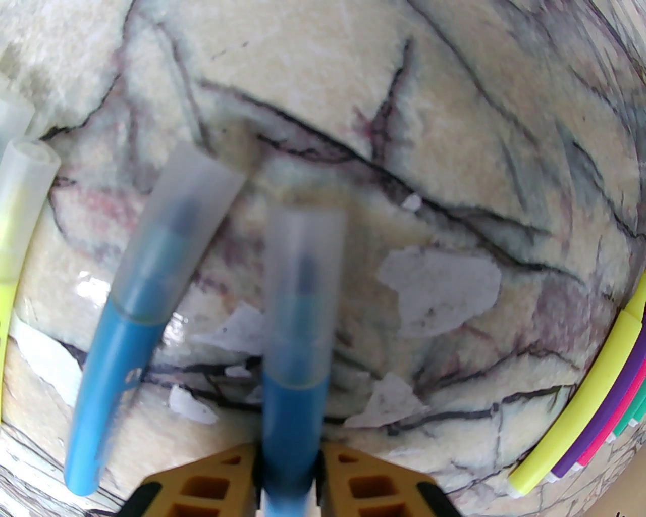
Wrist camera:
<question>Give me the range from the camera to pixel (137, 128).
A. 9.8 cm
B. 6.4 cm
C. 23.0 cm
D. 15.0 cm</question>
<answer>B</answer>
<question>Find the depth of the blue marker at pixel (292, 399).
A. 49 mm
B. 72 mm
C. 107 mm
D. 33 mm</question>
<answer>B</answer>
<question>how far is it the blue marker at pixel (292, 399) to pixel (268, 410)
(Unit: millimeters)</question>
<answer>8 mm</answer>
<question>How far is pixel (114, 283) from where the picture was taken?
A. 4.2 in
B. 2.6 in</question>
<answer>B</answer>
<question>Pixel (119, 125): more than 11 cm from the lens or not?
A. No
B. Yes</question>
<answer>A</answer>
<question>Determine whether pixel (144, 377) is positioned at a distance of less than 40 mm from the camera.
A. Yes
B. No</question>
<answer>B</answer>
